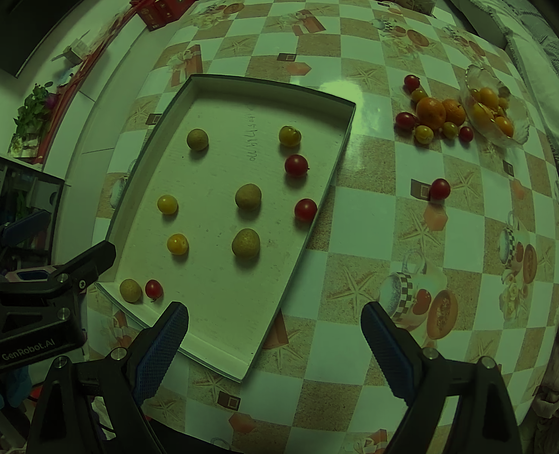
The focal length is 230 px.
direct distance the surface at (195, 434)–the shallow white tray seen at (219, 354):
0.14 m
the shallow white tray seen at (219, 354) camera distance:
0.21 m
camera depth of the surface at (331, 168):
0.23 m
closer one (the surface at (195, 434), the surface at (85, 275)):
The surface at (85, 275)
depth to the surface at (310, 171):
0.23 m
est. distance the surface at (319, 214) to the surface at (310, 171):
0.04 m
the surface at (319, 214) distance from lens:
0.23 m
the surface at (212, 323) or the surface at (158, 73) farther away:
The surface at (158, 73)
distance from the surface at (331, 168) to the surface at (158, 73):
0.33 m
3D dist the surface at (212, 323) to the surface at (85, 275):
0.15 m
